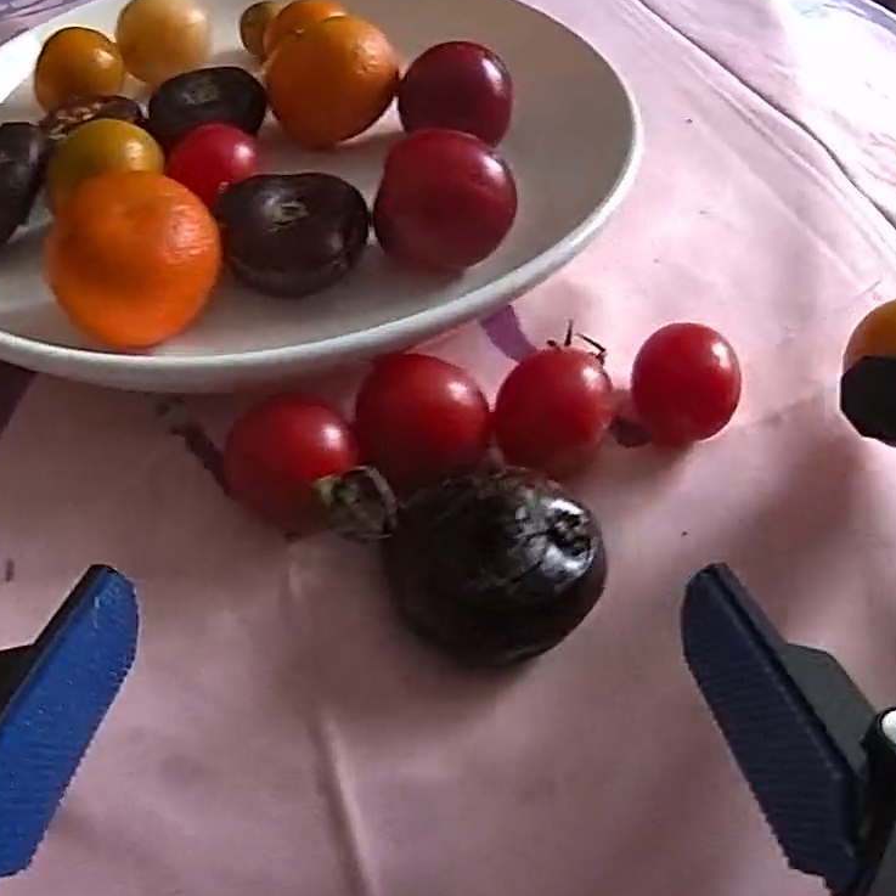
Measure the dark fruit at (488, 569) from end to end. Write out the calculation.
Physical size ≈ 4.2 cm
Edges: (395, 606), (599, 527)
Apparent size = √((599 − 395)² + (606 − 527)²) = 219 px
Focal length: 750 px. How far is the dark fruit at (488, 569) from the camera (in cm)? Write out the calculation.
Distance from the camera = focal length × physical size / apparent size = 750 × 4.2 / 219 = 14.4 cm
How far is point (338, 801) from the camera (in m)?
0.123
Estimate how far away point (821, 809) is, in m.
0.063
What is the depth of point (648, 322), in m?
0.209
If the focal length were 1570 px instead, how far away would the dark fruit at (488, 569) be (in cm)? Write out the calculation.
Distance from the camera = focal length × physical size / apparent size = 1570 × 4.2 / 219 = 30.1 cm
